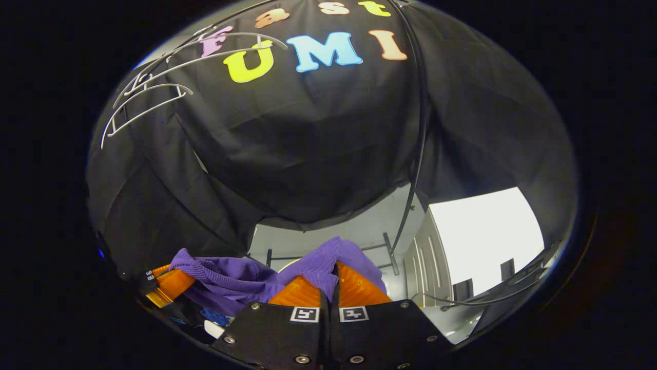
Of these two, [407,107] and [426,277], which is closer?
[426,277]

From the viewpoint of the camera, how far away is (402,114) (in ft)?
2.659

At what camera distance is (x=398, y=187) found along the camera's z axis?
102.7cm

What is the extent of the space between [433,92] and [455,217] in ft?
2.781

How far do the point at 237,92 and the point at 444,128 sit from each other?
1.222m

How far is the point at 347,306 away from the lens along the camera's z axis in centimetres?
7.2

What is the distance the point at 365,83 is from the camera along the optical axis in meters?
0.683

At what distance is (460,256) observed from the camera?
0.273m

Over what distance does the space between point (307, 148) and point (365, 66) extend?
61.4cm

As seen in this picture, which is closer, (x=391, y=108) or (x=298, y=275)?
(x=298, y=275)

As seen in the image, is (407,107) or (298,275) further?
(407,107)

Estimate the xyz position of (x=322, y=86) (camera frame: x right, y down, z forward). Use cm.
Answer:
(-4.1, -57.9, 67.7)

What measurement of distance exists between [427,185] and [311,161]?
0.884m

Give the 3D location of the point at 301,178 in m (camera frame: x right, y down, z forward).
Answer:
(-0.166, -0.066, 0.926)

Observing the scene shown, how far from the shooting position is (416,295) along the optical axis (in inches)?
18.00

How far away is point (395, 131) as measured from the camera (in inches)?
33.69

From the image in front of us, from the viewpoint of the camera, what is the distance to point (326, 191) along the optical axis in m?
0.975
